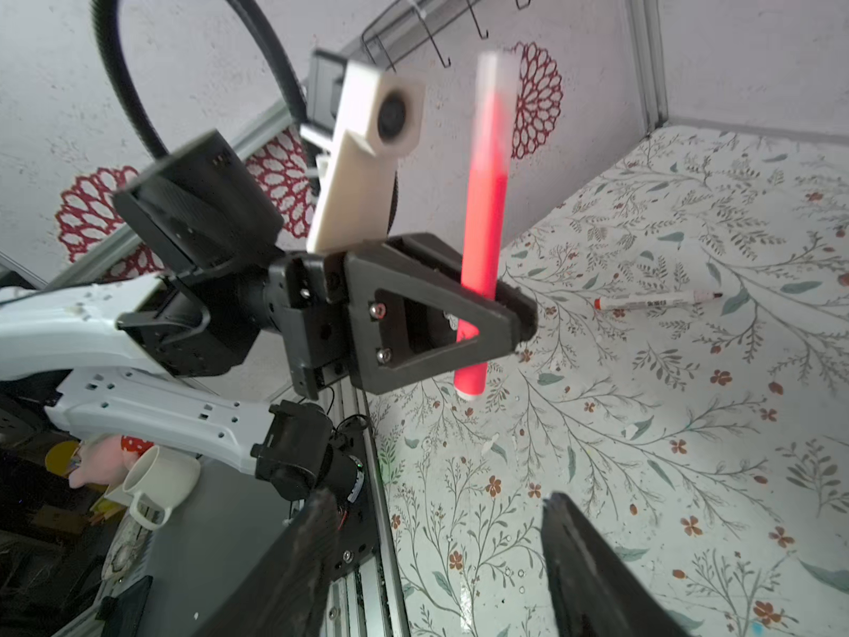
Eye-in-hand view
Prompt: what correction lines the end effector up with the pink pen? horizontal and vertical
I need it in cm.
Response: 2 centimetres right, 10 centimetres up

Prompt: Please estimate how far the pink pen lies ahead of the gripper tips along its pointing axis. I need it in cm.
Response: 8 centimetres

